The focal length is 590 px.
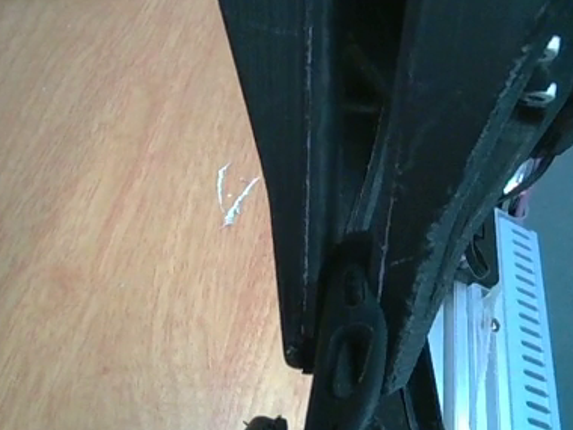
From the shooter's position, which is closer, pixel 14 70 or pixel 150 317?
pixel 150 317

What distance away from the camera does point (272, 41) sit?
0.307ft

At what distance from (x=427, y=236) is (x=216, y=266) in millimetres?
239

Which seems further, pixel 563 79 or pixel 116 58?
pixel 116 58

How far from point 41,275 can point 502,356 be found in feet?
0.908

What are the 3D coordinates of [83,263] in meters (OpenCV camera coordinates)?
(-0.097, 0.024, 0.287)

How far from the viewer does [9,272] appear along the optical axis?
269 mm

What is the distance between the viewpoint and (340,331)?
0.093 metres

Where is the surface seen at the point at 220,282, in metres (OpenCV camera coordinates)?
(-0.035, 0.036, 0.315)

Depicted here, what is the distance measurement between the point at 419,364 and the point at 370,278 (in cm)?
4.5

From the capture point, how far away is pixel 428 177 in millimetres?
87

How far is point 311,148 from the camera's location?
0.095m

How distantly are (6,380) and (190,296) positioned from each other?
9.2 cm

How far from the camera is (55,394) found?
249mm

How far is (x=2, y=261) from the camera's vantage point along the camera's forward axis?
0.887 feet

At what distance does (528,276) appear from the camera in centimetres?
42.5

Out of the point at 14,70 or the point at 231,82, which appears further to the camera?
the point at 231,82
